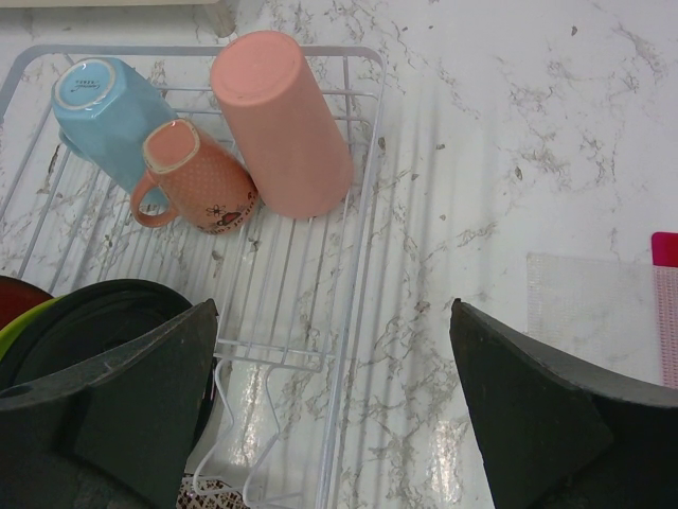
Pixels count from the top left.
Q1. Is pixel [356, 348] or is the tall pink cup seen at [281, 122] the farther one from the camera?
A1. Farther: pixel [356, 348]

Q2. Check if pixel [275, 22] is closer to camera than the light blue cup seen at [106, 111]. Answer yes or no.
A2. no

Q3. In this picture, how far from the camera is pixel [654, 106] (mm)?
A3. It's roughly 374 mm from the lens.

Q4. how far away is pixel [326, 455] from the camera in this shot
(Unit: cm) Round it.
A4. Depth: 32 cm.

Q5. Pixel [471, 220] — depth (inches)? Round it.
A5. Somewhere near 14 in.

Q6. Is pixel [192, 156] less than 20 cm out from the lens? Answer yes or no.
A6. no

